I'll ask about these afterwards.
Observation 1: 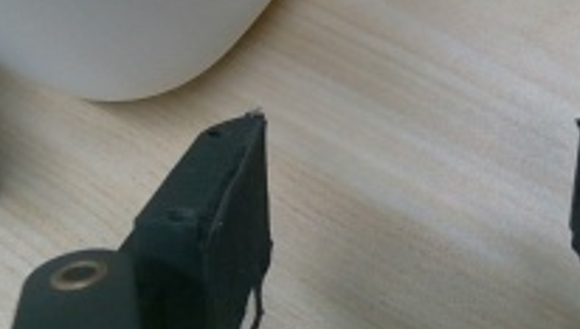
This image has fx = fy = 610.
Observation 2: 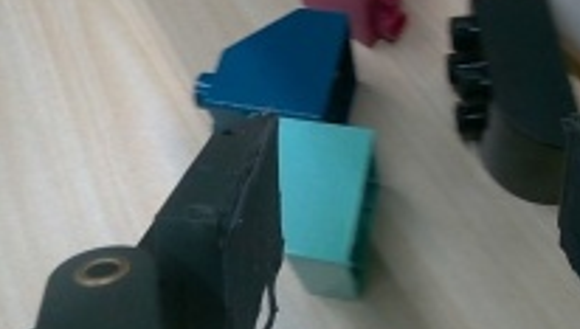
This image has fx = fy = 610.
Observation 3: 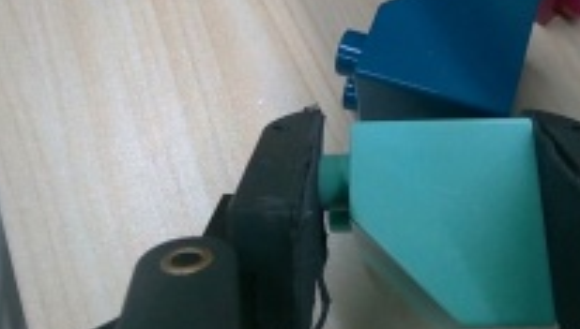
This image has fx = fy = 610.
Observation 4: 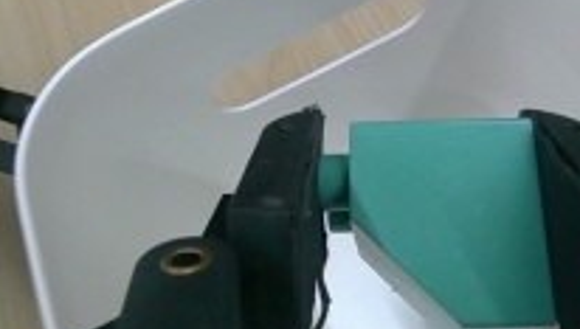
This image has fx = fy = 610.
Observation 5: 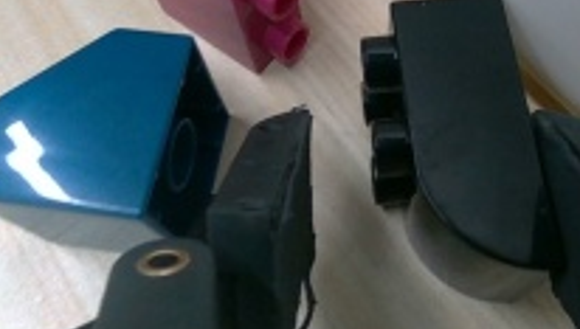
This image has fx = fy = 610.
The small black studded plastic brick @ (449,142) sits 9.1 cm from the camera.
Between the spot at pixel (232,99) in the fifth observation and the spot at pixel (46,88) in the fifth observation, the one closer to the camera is the spot at pixel (46,88) in the fifth observation.
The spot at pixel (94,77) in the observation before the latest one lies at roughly 17.2 cm from the camera.
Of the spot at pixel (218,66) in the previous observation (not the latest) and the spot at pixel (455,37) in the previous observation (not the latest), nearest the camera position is the spot at pixel (218,66) in the previous observation (not the latest).
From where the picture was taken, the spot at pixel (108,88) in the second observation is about 19.4 cm away.
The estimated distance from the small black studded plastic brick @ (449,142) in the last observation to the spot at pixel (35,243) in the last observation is 8.4 cm.
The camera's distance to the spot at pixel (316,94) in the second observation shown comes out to 14.3 cm.
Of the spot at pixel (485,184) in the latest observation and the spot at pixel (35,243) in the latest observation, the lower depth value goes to the spot at pixel (485,184) in the latest observation.
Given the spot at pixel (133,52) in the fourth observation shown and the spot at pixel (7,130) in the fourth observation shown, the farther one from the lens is the spot at pixel (7,130) in the fourth observation shown.
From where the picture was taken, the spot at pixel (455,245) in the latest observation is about 9.1 cm away.
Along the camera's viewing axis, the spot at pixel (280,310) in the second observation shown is 15.4 cm out.
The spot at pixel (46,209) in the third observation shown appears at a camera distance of 14.5 cm.
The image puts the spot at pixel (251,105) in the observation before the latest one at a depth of 22.2 cm.
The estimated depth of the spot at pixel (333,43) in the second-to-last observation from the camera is 33.2 cm.
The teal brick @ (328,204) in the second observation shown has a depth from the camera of 13.0 cm.
